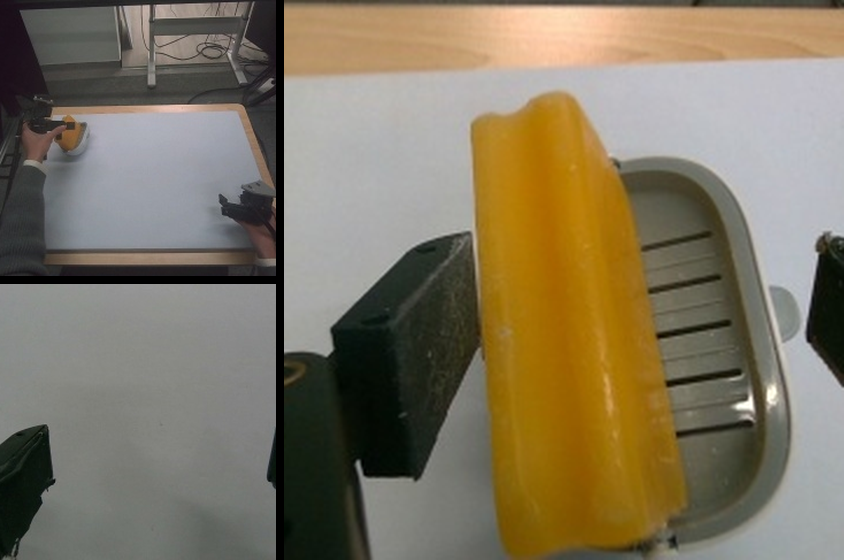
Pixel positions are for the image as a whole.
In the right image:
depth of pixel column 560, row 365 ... 9.9 cm.
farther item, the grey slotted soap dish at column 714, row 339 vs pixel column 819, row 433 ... Pixel column 819, row 433.
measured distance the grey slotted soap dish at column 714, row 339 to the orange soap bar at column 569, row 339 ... 8.8 cm.
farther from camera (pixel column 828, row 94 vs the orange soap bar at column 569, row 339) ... Pixel column 828, row 94.
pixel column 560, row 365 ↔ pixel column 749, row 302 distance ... 9.4 cm.
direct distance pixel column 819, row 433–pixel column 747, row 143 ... 14.7 cm.
